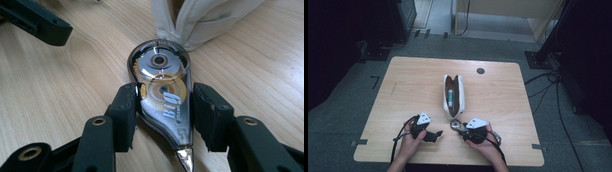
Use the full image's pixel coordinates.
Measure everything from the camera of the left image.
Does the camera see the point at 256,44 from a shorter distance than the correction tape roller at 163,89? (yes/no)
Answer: no
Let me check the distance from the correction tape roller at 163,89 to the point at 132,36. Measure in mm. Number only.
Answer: 90
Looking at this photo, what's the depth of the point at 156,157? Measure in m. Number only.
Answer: 0.097
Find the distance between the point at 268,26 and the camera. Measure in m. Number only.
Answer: 0.163
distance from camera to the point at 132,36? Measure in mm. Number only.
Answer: 158
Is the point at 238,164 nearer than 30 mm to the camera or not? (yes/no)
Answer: no
